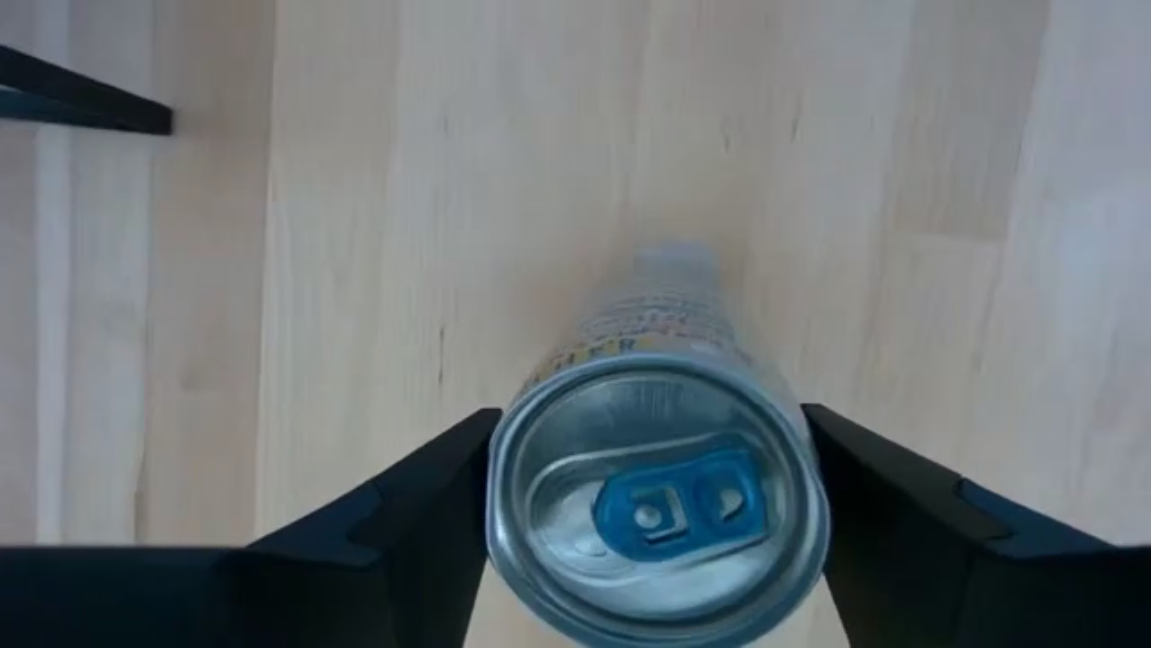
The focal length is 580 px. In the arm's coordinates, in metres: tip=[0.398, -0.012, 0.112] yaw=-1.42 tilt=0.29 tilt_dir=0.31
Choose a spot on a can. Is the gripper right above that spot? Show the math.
Can: at (660, 524)
Spot straight below the gripper: (634, 432)
Offset right in the image ~ 0.003 m
Offset up in the image ~ -0.011 m
Image right, in the arm's axes = (cos(yaw), sin(yaw)) = (cos(-1.42), sin(-1.42)) = (0.150, -0.989)
Image up, in the arm's axes = (-sin(yaw), cos(yaw)) = (0.989, 0.150)
Move = offset right * image right + offset up * image up = 0.003 * (0.150, -0.989) + (-0.011) * (0.989, 0.150) = (-0.010, -0.005) m
Goal = tip + move = (0.398, -0.012) + (-0.010, -0.005) = (0.388, -0.017) m
Length of the move = sqrt((-0.010)**2 + (-0.005)**2) = 0.011 m
Lined up (within 0.02 m)? 0.011 < 0.02, so yes
